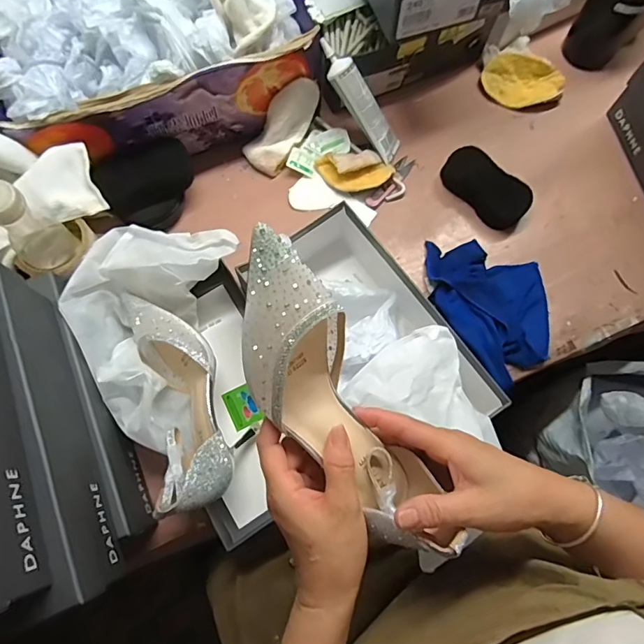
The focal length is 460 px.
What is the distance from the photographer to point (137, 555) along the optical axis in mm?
501

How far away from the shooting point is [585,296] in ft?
2.01

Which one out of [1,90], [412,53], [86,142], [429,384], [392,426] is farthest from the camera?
[412,53]

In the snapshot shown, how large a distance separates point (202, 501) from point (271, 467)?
0.16m

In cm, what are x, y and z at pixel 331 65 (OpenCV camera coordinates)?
(1.2, -32.6, 59.9)

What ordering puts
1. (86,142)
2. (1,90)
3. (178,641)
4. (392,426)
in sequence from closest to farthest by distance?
(392,426), (1,90), (86,142), (178,641)

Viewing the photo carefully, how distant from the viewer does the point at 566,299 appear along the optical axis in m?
0.61

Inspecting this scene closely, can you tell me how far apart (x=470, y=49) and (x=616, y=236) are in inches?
13.71

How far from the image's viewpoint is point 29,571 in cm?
31.6

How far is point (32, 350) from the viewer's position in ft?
1.36

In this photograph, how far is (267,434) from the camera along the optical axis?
344 millimetres

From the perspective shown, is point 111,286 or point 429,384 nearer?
point 429,384

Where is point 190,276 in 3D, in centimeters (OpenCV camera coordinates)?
(-14.9, -5.1, 52.5)

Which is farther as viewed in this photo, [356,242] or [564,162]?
[564,162]

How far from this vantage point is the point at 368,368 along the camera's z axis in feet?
1.42

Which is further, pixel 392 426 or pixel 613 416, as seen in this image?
pixel 613 416

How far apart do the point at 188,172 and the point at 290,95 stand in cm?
16.8

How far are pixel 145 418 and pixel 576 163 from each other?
26.64 inches

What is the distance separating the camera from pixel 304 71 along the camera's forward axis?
0.60 meters

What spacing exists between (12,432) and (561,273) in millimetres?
637

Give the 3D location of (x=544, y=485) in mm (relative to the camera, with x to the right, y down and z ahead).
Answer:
(156, 115, 325)

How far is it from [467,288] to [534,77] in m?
0.36

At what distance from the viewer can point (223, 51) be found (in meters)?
0.55
